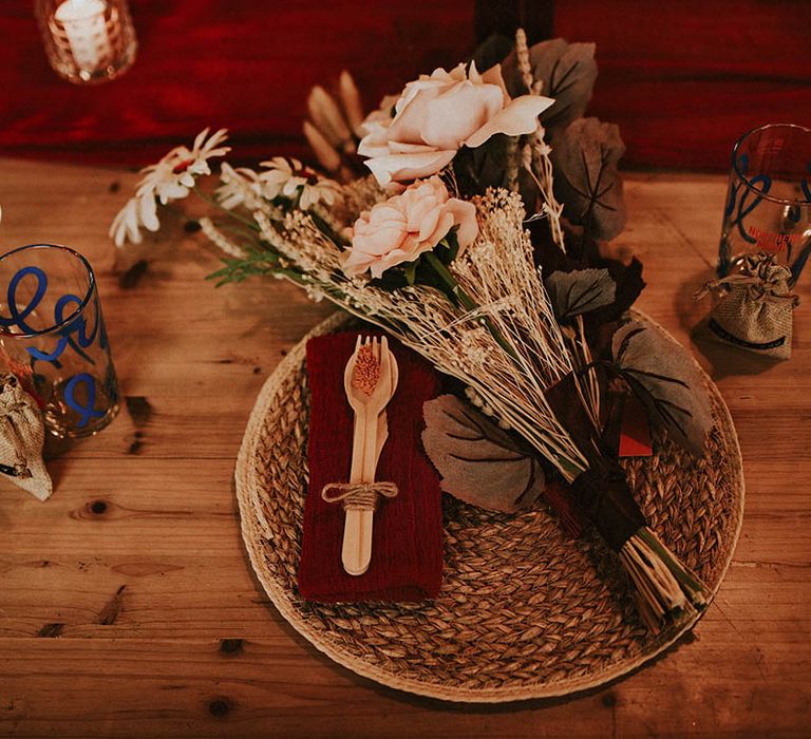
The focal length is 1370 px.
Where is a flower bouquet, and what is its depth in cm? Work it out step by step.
Location: (474, 271)
Endpoints: (309, 98), (702, 605)
Apparent span = √((702 − 309)² + (605 − 98)²) = 641 px
Real span ≈ 43.5 cm
Depth = focal length × real span / apparent span = 1370 × 43.5 / 641 = 93.0 cm
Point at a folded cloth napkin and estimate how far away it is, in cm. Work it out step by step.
Location: (396, 465)
Endpoints: (356, 332), (379, 600)
Apparent span = √((379 − 356)² + (600 − 332)²) = 269 px
Real span ≈ 17.6 cm
Depth = focal length × real span / apparent span = 1370 × 17.6 / 269 = 89.6 cm
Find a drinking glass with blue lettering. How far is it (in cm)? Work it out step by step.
Location: (769, 200)
Endpoints: (760, 252), (779, 124)
Apparent span = √((779 − 760)² + (252 − 124)²) = 129 px
Real span ≈ 9.6 cm
Depth = focal length × real span / apparent span = 1370 × 9.6 / 129 = 102.0 cm
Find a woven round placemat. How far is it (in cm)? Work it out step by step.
Location: (489, 567)
Endpoints: (248, 546), (717, 584)
Apparent span = √((717 − 248)² + (584 − 546)²) = 471 px
Real span ≈ 30.6 cm
Depth = focal length × real span / apparent span = 1370 × 30.6 / 471 = 89.0 cm
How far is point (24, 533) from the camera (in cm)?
95.4
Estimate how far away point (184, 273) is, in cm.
109.7
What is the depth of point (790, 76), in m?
1.23
